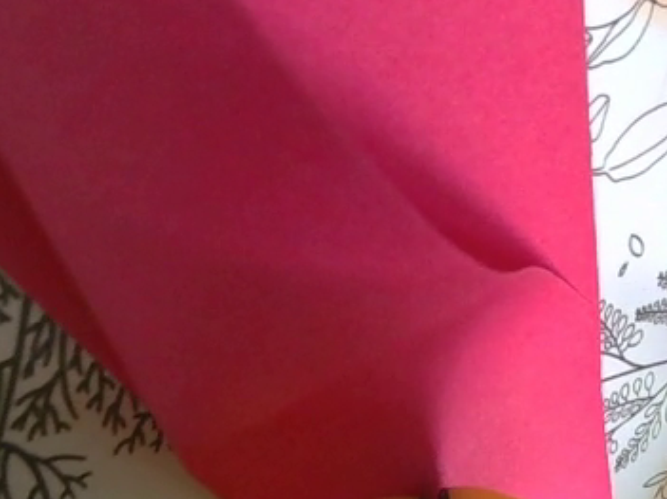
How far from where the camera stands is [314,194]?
7.0 cm

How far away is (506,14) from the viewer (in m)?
0.07

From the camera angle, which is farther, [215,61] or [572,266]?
[572,266]

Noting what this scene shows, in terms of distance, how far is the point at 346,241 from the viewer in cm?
7.3

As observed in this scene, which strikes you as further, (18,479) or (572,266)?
(572,266)

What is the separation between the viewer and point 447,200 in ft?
0.26

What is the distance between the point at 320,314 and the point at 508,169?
27mm

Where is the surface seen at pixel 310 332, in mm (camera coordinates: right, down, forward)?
(-2, 8, 74)

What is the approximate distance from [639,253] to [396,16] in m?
0.06

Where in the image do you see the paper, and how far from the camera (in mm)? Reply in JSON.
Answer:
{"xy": [331, 173], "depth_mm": 70}

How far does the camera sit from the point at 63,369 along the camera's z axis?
0.209ft

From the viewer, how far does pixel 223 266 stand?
0.07 metres

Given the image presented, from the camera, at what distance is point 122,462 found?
0.227 ft

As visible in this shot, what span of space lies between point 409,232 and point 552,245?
0.076ft

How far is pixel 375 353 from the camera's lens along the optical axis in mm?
78

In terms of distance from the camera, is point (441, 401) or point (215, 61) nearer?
point (215, 61)

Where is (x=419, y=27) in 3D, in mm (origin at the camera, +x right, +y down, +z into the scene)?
(8, -21, 70)
